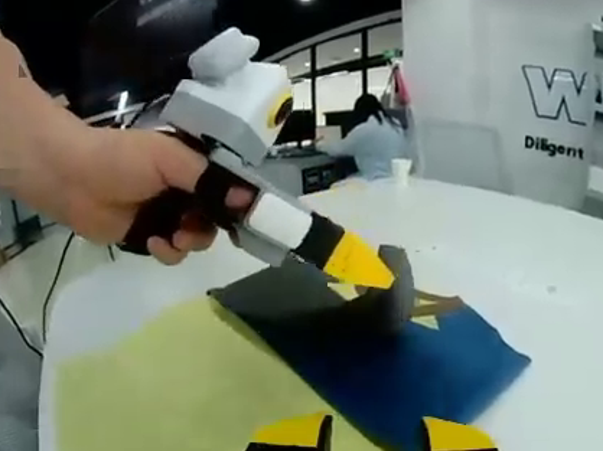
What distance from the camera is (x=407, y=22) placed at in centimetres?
229.3

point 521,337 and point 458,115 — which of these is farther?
point 458,115

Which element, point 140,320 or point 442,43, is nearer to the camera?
point 140,320

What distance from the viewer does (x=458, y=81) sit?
6.963 feet

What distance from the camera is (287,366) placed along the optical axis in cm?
24.9

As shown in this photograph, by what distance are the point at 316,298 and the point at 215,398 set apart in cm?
16.8

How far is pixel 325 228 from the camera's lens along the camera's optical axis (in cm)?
16.6

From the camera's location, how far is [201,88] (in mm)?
166

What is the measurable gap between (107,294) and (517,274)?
2.141ft

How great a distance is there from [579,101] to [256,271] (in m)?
2.589

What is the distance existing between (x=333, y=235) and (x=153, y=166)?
0.368ft

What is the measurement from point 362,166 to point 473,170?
1.120 metres

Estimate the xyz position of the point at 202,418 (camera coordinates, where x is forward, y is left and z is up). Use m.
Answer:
(0.200, 0.088, -0.146)

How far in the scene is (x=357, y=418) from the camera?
0.182 m

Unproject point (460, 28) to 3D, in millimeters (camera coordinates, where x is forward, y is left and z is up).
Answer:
(1947, -1188, 1771)

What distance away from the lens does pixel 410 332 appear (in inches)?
10.45

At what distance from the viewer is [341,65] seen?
393.0cm

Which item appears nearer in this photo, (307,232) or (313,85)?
(307,232)

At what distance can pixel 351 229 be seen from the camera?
580 mm

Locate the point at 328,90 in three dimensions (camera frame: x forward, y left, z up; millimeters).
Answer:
(4228, -301, 2027)

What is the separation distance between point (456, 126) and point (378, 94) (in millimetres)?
2765

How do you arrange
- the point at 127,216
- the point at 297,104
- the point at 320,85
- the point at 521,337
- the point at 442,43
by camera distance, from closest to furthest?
the point at 127,216
the point at 521,337
the point at 442,43
the point at 320,85
the point at 297,104

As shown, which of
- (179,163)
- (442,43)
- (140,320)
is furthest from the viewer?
(442,43)
